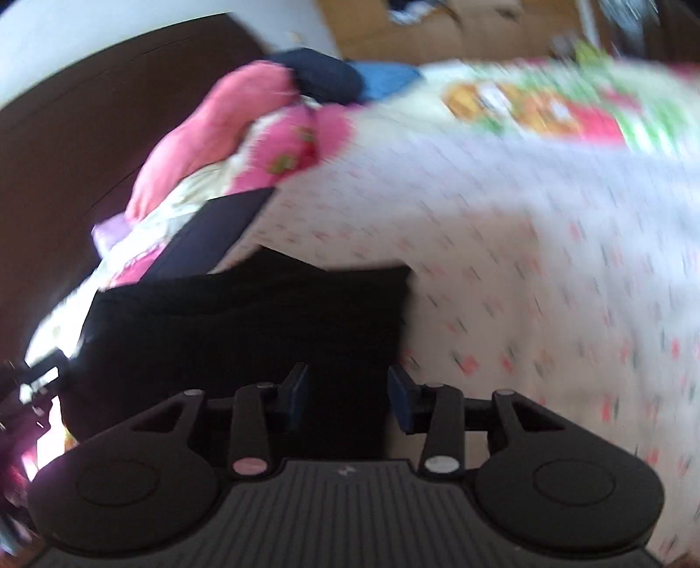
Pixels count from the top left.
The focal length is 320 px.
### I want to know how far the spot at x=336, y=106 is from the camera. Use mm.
Maybe 681 millimetres.

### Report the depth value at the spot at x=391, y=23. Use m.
1.547 metres or so.

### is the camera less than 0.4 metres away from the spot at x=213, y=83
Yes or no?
No

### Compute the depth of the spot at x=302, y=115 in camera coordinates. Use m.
Its depth is about 0.705 metres.

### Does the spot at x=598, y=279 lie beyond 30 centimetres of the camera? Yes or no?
No

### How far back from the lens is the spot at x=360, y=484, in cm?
Looks like 4.8 centimetres.

